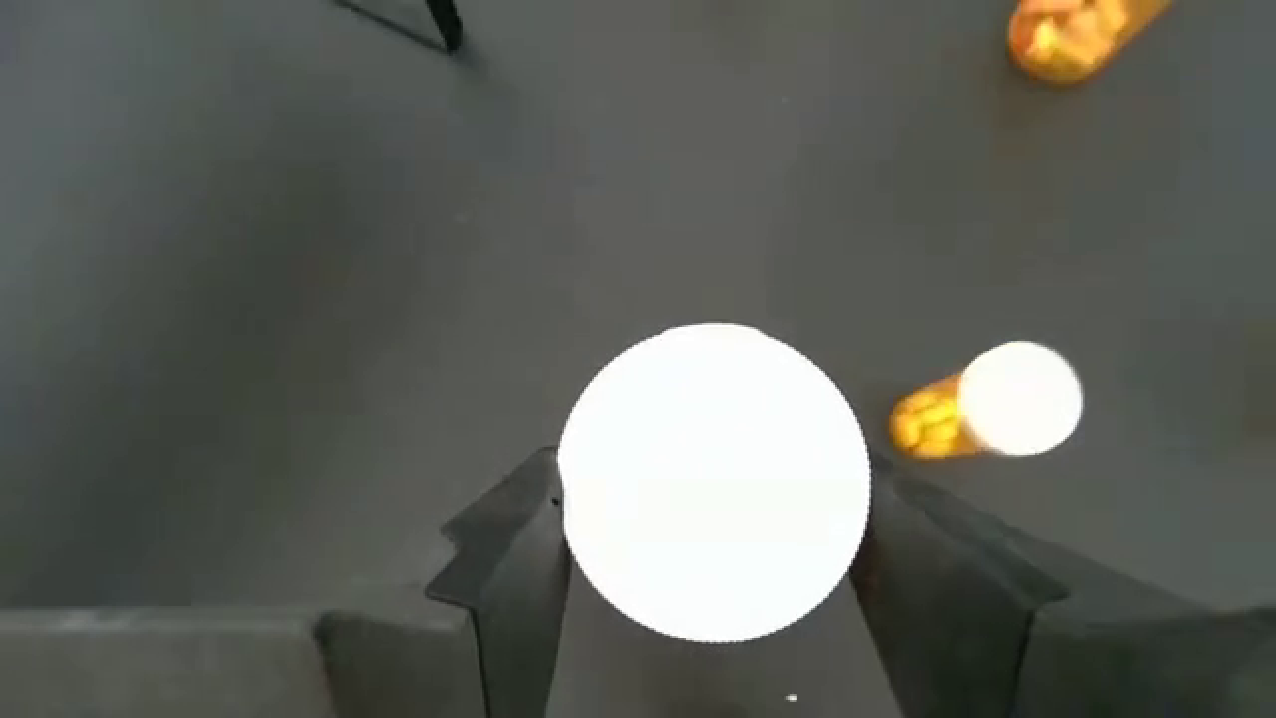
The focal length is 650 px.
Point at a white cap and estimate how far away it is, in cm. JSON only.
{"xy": [714, 451], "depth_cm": 9.3}
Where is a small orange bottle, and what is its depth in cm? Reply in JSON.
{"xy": [1069, 32], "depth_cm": 22.5}
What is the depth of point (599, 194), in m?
0.23
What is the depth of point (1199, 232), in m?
0.23
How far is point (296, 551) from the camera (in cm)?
20.8
